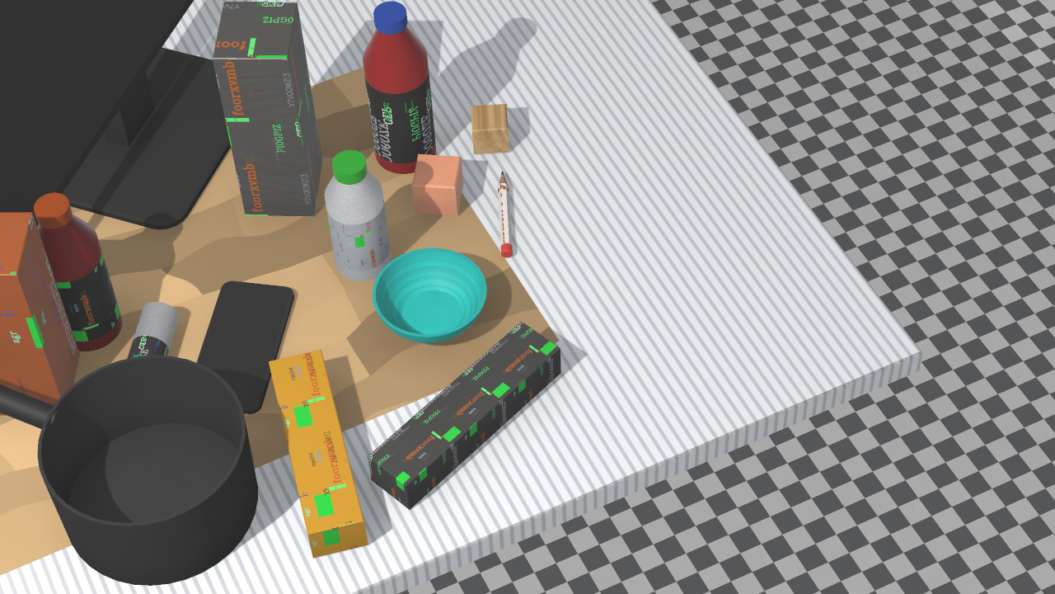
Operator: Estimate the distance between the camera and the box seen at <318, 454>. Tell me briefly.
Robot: 1.69 m.
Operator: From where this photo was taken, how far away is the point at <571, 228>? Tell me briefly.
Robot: Depth: 1.90 m.
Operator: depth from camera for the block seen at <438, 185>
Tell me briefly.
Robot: Roughly 1.88 m from the viewpoint.
